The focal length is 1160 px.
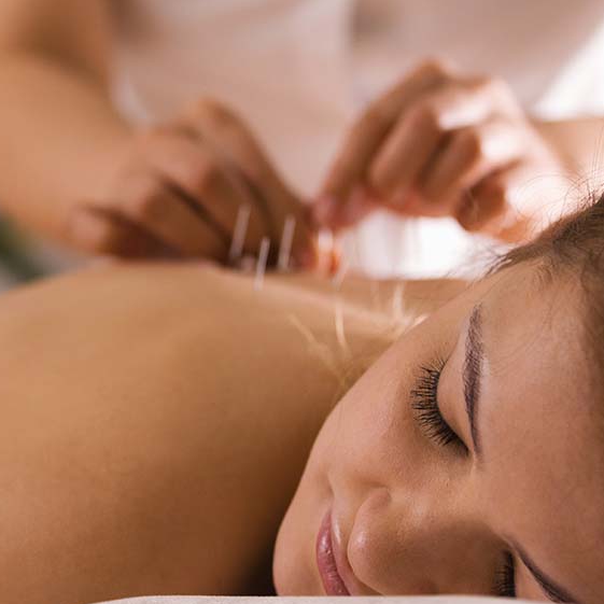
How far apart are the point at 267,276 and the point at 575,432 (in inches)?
17.3

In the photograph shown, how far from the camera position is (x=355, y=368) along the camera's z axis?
0.75 metres

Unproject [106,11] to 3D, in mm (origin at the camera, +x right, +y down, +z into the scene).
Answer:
(-208, -309, 1241)

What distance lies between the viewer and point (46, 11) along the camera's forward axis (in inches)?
47.7

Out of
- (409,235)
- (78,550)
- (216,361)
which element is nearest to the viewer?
(78,550)

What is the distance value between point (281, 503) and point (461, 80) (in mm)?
376

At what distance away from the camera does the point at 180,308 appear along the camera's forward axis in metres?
0.79

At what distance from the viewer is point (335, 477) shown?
0.61 metres

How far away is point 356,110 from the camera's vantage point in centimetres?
124

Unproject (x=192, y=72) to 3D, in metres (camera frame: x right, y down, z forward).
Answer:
(-0.12, -0.25, 1.26)

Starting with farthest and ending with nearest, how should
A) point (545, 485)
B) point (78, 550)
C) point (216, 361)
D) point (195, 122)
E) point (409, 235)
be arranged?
point (409, 235) > point (195, 122) > point (216, 361) > point (78, 550) > point (545, 485)

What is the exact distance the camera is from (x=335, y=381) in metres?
0.75

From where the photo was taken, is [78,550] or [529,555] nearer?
[529,555]

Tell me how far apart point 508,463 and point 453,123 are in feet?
1.28

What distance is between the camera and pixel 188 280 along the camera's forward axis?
32.8 inches

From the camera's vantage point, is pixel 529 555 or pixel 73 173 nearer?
pixel 529 555

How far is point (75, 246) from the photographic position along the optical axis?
94 cm

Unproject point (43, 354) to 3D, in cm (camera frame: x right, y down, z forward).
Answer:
(-17, 3, 77)

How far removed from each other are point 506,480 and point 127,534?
9.1 inches

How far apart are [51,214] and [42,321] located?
0.28 m

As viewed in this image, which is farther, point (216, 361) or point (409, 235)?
point (409, 235)

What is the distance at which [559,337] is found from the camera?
20.2 inches

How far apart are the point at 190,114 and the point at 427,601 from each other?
0.56 metres
